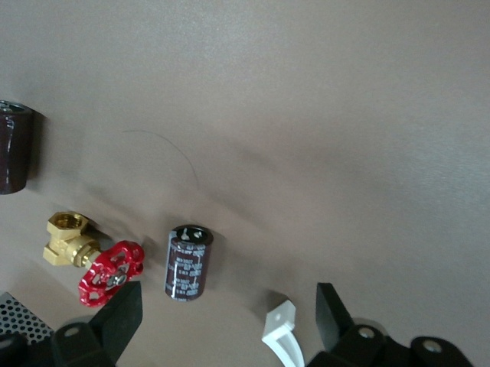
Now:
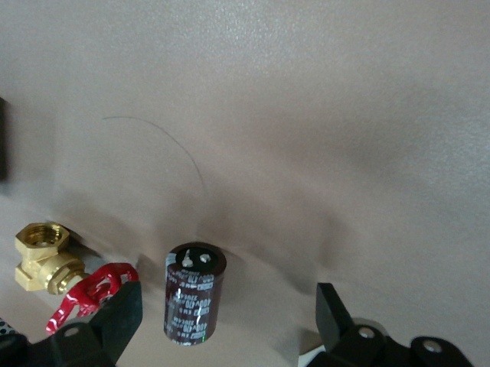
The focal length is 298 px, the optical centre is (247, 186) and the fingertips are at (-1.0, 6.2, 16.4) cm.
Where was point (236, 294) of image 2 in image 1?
[220, 264]
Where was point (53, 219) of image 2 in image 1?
[75, 210]
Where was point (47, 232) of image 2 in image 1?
[70, 219]
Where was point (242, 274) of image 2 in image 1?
[224, 248]
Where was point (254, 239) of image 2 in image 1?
[235, 223]
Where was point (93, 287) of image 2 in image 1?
[111, 259]
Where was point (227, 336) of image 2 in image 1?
[212, 299]
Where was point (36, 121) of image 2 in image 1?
[68, 132]
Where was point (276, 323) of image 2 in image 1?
[249, 287]
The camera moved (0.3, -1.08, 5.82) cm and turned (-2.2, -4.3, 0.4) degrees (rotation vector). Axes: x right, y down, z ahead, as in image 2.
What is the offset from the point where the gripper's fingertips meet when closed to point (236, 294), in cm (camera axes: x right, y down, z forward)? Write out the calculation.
Same point in image 1: (220, 264)
Lens distortion: small
Without the rotation = (220, 264) rotated by (2.2, 4.3, -0.4) degrees = (243, 252)
Disparity in y = 252 - 294 = -42 px
Pixels from centre = 252 - 186 = 66 px
Depth = (focal length * move down - pixels from centre * move ahead) / disparity = (298 * (-1.08) - 66 * 5.82) / (-42) = (-321.84 - 384.12) / (-42) = -705.96 / (-42) = 16.8 cm
Right of the camera = (x - centre x) * depth / focal length = (236 - 247) * 16.8 / 298 = -0.6 cm
Down from the camera = (y - centre y) * depth / focal length = (294 - 186) * 16.8 / 298 = 6.1 cm
From the fingertips = (right, down, depth) - fingertips = (-0.6, 6.1, 16.8) - (-1.0, 6.2, 16.4) = (0.4, -0.1, 0.4) cm
Between the fingers? yes
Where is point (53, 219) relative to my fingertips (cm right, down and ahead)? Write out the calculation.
Same point in image 1: (75, 210)
Lens distortion: small
Without the rotation = (75, 210) rotated by (2.2, 4.3, -0.4) degrees = (104, 199)
Disparity in x = 104 - 53 = 51 px
Pixels from centre = 104 - 247 = -143 px
Depth = (focal length * move right - pixels from centre * move ahead) / disparity = (298 * 0.3 - (-143) * 5.82) / 51 = (89.4 - (-832.26)) / 51 = 921.66 / 51 = 18.1 cm
Right of the camera = (x - centre x) * depth / focal length = (53 - 247) * 18.1 / 298 = -11.8 cm
Down from the camera = (y - centre y) * depth / focal length = (219 - 186) * 18.1 / 298 = 2.0 cm
From the fingertips = (right, down, depth) - fingertips = (-11.8, 2.0, 18.1) - (-1.0, 6.2, 16.4) = (-10.8, -4.2, 1.7) cm
Between the fingers? no
